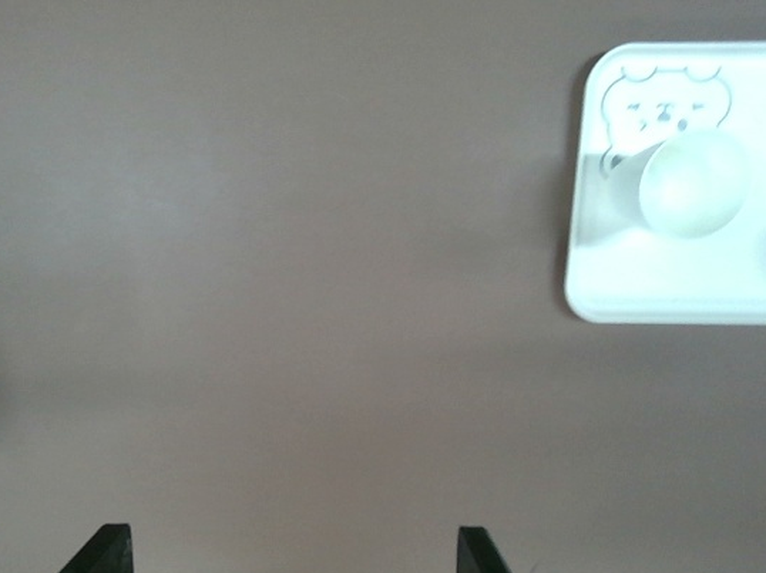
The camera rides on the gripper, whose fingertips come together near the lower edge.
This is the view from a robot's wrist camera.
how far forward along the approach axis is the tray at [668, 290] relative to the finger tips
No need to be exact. 320 mm
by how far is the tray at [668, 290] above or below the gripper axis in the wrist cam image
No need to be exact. up: 84 mm
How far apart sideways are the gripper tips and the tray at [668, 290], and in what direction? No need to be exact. right: 304 mm
